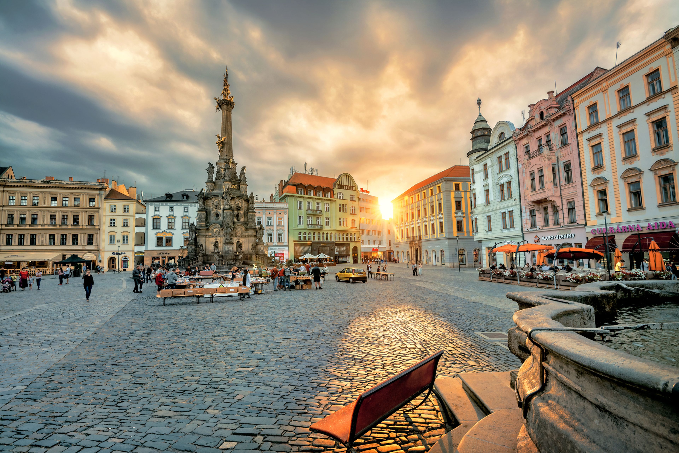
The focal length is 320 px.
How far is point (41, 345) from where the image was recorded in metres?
7.44

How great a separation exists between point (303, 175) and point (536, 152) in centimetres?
4889

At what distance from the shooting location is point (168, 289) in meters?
15.5

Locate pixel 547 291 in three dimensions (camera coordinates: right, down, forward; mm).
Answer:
(3094, 972, 4820)

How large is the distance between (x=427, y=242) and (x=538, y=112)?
30612 millimetres

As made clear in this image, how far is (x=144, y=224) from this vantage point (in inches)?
2542

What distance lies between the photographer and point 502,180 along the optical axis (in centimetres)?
3584

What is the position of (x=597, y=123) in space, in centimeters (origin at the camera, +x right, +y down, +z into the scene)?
(1921, -770, 2419)

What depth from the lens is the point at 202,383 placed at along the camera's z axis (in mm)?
5070

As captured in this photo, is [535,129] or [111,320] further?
[535,129]

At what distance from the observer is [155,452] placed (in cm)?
329

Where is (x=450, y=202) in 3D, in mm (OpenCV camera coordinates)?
(17988, -3870, 52594)

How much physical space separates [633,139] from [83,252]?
7052 cm

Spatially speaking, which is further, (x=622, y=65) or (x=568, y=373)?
(x=622, y=65)

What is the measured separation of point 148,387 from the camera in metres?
4.93

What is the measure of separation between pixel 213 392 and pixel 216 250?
34.3 metres

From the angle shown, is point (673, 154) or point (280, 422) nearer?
point (280, 422)

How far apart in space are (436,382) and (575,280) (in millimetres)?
16576

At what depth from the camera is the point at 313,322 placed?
9.80 m

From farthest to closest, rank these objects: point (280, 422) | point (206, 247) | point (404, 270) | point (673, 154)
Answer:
point (404, 270)
point (206, 247)
point (673, 154)
point (280, 422)

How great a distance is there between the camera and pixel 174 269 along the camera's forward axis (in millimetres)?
27844

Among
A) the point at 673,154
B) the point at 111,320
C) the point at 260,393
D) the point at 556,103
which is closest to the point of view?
the point at 260,393

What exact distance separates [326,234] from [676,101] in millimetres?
54954
